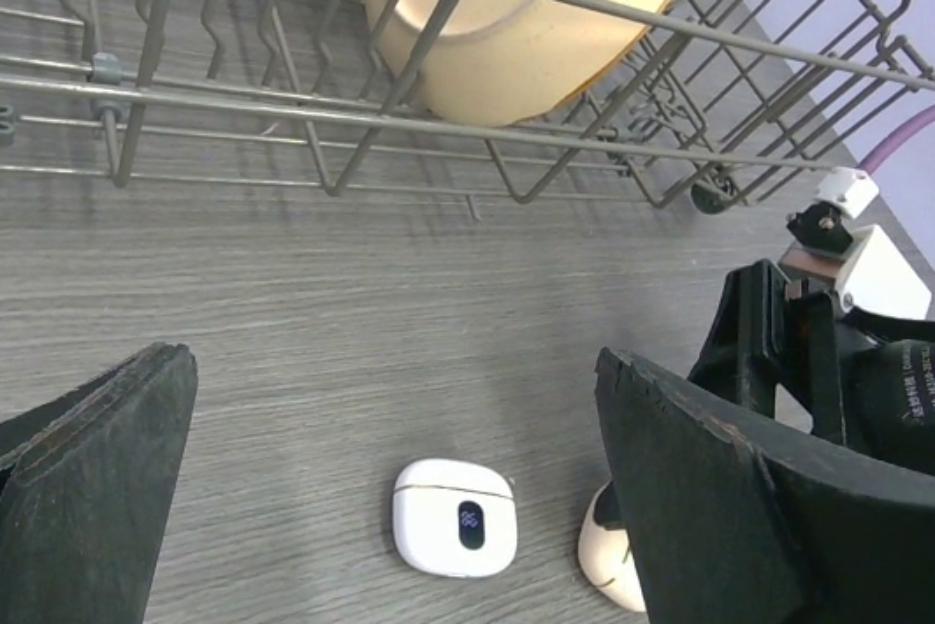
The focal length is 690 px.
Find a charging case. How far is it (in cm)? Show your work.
Pixel: (454, 507)
Endpoints: (455, 461), (455, 577)
Size in the image = 577 - 461 = 116 px
True size: about 4.4 cm
Depth = focal length * true size / size in the image = 690 * 4.4 / 116 = 26.2 cm
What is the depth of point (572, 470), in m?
0.34
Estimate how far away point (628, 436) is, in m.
0.13
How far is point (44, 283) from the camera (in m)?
0.26
